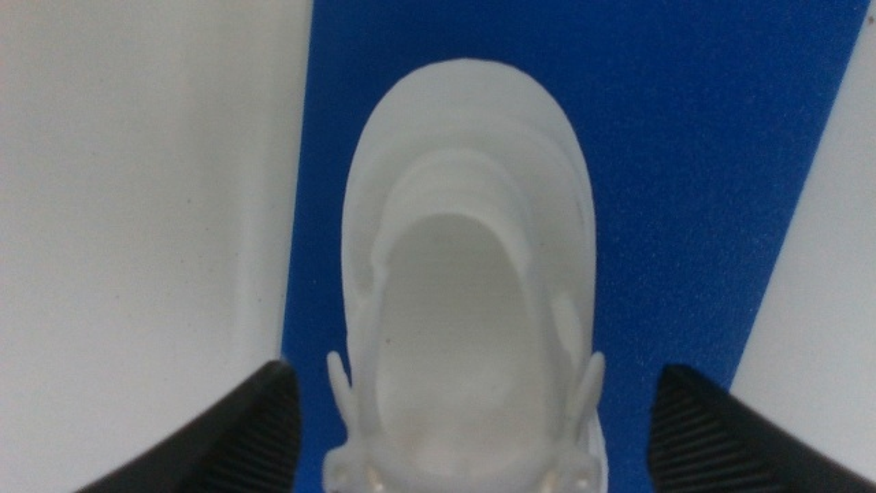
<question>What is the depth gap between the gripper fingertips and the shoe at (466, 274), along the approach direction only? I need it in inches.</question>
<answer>Still 0.8 inches.</answer>
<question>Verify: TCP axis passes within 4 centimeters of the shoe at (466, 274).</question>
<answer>yep</answer>
